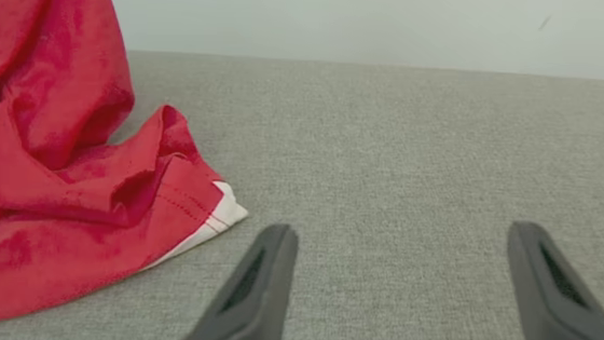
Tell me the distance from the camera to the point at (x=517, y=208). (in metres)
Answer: Roughly 0.258 metres
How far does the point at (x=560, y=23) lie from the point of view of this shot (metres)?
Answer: Roughly 0.597 metres
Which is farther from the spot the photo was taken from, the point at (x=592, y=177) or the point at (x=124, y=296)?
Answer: The point at (x=592, y=177)
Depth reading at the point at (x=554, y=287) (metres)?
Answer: Roughly 0.080 metres
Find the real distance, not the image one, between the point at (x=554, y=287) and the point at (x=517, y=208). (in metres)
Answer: Roughly 0.190 metres
